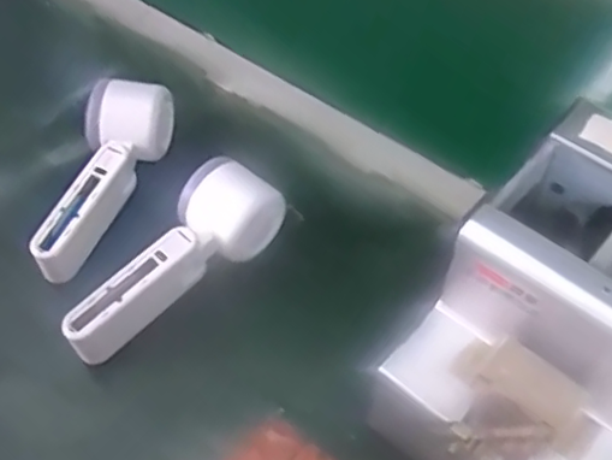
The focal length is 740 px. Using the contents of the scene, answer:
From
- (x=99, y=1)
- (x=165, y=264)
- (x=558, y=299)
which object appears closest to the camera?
(x=558, y=299)

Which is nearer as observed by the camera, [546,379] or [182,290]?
[546,379]

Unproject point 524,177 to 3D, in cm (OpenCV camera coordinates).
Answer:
(11.1, -2.7, 38.5)

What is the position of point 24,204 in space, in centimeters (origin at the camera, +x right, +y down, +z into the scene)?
(-20.6, -1.9, 53.8)

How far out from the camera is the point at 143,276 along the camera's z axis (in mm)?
461

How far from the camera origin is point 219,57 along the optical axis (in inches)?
27.11

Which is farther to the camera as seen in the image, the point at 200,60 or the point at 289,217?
the point at 200,60

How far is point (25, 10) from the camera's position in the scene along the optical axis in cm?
83.1

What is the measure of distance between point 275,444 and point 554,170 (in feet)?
0.696

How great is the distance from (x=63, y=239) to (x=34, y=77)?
0.521 m

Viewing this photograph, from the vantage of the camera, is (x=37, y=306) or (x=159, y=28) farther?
(x=159, y=28)

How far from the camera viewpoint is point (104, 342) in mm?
460

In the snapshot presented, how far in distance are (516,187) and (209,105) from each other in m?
0.299

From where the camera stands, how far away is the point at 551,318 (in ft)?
1.180

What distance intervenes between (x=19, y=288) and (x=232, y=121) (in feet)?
0.695

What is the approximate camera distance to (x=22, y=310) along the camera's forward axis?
21.97 inches

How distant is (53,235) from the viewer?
47.4cm

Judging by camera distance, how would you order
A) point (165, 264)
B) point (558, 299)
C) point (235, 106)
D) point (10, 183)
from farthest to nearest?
point (235, 106) > point (10, 183) > point (165, 264) > point (558, 299)

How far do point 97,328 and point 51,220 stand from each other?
8.8 cm

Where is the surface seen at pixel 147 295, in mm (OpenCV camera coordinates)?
(-101, 42, 468)

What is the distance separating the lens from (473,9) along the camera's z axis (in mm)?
1902

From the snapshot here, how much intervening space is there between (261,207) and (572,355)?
0.222 m

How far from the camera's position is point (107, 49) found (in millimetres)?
647
